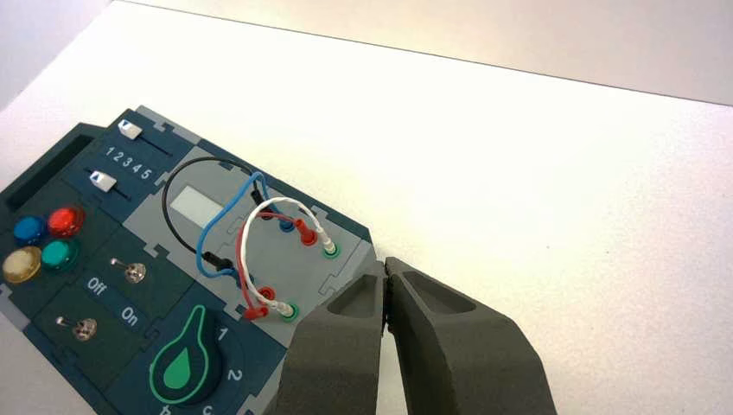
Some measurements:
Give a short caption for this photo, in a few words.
Gripper beside a toy control panel
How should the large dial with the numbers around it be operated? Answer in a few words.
Grip its raised handle and twist
Distance between the spot at column 59, row 392 and the green knob located at column 184, row 361 please
19.6 cm
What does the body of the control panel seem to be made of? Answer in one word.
Plastic
